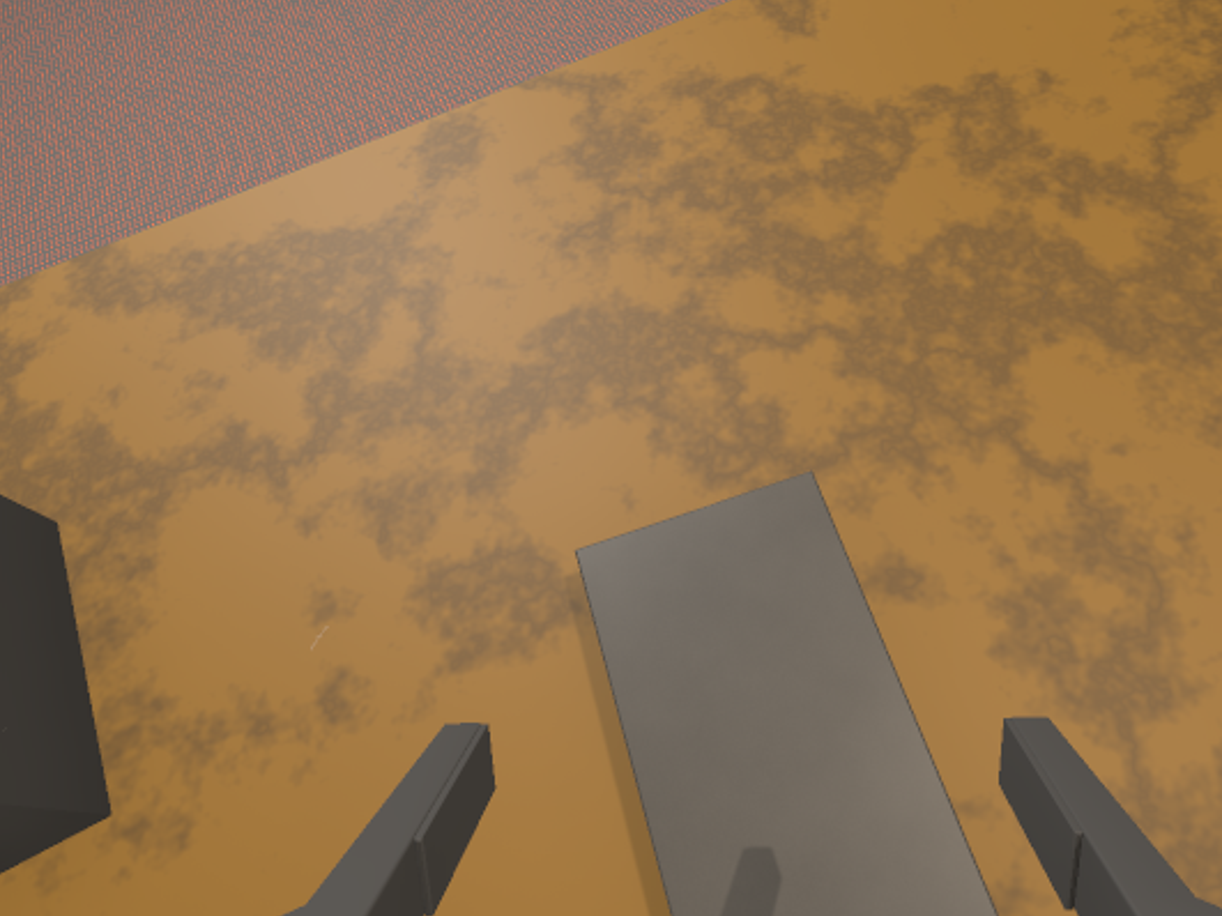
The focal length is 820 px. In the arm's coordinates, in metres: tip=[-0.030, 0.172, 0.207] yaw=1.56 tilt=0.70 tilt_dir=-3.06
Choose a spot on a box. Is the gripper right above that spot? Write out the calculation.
Box: pixel (799, 806)
Where the gripper would land if it went straight down: (776, 812)
Error right in the image ≈ 0.007 m
Error up in the image ≈ 0.001 m
Image right, in the arm's axes = (cos(yaw), sin(yaw)) = (cos(1.56), sin(1.56)) = (0.011, 1.000)
Image up, in the arm's axes = (-sin(yaw), cos(yaw)) = (-1.000, 0.011)
Move = error right × image right + error up × image up = 0.007 × (0.011, 1.000) + 0.001 × (-1.000, 0.011) = (-0.001, 0.007) m
New position = tip + move = (-0.030, 0.172) + (-0.001, 0.007) = (-0.031, 0.179) m
Length of the move = √((-0.001)² + 0.007²) = 0.007 m
Lined up (within 0.02 m)? 0.007 < 0.02, so yes
